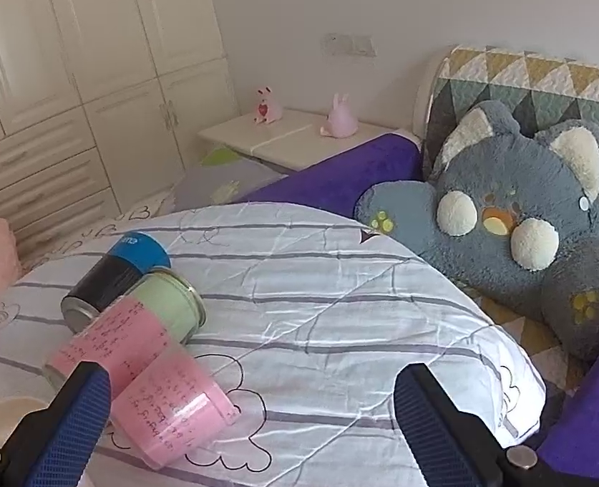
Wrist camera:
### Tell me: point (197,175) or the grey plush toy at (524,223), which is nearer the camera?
The grey plush toy at (524,223)

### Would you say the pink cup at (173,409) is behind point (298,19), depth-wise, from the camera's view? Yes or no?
No

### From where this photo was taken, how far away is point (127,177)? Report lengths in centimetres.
~206.9cm

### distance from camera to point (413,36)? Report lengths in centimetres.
~121.0cm

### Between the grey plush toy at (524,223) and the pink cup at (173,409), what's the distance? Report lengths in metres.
~0.689m

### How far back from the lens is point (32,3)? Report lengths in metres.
~1.490m

